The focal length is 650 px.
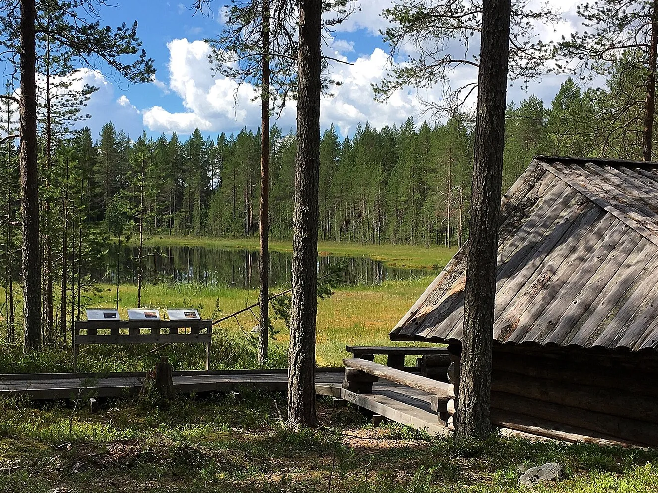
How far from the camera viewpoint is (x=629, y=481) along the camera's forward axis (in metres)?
6.97

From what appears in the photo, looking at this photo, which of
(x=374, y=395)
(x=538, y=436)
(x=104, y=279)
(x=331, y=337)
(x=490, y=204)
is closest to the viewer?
(x=490, y=204)

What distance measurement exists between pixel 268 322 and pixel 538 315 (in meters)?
9.96

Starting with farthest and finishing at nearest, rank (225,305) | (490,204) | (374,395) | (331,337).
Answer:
(225,305)
(331,337)
(374,395)
(490,204)

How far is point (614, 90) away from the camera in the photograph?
68.4ft

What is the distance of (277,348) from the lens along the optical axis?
857 inches

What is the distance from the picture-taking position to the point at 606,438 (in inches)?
398

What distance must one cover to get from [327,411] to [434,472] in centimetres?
643

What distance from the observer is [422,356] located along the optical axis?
17039 mm

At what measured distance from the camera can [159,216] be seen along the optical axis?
26.1m

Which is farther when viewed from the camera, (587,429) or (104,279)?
(104,279)

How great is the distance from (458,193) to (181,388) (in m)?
68.7

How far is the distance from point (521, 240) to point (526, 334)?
2597 millimetres

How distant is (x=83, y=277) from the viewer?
82.7 feet

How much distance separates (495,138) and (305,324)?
13.8 feet

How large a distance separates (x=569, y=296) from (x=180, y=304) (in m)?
23.4

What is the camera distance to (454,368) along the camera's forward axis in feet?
36.4

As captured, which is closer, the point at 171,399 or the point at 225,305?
the point at 171,399

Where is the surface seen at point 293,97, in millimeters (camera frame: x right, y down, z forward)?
(-705, -3004, 13158)

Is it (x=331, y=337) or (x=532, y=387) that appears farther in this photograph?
(x=331, y=337)

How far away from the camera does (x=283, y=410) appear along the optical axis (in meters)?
12.9

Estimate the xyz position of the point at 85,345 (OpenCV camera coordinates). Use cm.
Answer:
(-647, 265, 1723)

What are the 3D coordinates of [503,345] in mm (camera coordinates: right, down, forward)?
(2771, 1572, 10268)
